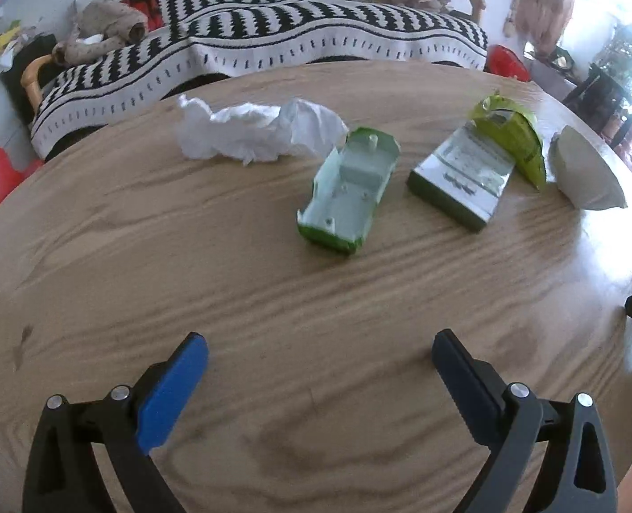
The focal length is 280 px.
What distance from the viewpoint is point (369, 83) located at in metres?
0.264

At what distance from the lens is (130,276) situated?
13.5 centimetres

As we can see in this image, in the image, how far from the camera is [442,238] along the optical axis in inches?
5.78

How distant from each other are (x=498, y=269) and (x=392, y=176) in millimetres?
91

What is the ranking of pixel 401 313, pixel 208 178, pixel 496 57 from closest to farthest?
pixel 401 313 → pixel 208 178 → pixel 496 57

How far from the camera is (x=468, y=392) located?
0.072 meters

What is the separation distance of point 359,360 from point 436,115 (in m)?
0.240

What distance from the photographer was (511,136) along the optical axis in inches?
6.53

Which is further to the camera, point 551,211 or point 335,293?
point 551,211

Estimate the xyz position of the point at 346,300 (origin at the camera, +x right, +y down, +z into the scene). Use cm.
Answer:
(1.4, 2.1, 12.8)

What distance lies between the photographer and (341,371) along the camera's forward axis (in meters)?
0.110

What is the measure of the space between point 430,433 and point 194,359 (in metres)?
0.104

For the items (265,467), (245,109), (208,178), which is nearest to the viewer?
(265,467)

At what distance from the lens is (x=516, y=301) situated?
0.124 meters

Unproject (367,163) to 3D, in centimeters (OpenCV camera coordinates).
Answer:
(2.8, -5.1, 14.3)

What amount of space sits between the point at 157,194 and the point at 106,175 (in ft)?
0.285

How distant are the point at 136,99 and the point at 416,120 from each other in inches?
29.47

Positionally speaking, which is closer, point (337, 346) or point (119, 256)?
point (337, 346)

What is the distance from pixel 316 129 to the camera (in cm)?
14.8

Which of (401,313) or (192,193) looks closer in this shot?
(401,313)

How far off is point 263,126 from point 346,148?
5.4cm

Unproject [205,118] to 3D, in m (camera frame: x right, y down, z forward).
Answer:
(-0.073, -0.092, 0.156)

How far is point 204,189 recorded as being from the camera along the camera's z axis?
0.171 m
